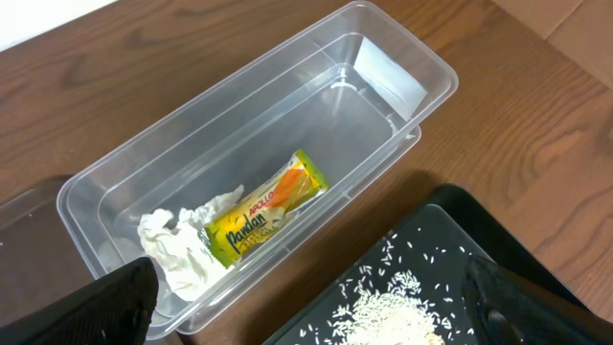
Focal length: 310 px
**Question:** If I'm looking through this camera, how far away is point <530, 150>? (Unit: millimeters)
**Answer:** I'd estimate 371 mm.

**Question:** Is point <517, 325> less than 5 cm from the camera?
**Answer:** No.

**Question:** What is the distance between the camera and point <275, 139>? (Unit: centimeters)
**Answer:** Roughly 35.8 cm from the viewpoint.

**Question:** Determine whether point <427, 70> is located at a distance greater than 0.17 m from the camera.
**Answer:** Yes.

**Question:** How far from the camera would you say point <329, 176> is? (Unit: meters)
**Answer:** That's 0.345 m.

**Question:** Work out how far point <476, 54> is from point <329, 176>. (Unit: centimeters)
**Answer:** Somewhere around 28.0 cm.

